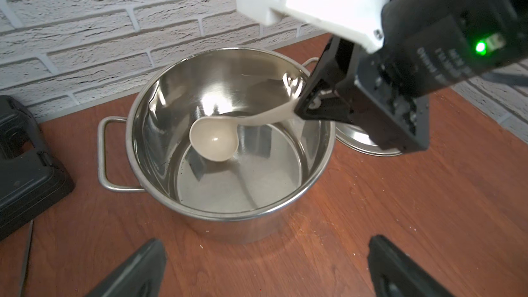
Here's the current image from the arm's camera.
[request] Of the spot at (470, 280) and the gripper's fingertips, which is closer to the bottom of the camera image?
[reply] the spot at (470, 280)
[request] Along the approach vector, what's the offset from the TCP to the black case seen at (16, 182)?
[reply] about 18.0 cm
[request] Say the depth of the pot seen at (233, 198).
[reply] about 37.2 cm
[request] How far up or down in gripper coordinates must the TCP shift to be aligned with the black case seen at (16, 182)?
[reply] 12.7 cm down
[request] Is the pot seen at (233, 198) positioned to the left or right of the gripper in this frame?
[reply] left
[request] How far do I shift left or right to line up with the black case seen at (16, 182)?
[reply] 36.9 cm left
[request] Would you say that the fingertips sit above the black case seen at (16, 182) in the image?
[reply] no
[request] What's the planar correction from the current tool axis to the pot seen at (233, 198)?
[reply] 6.1 cm left, 19.1 cm down
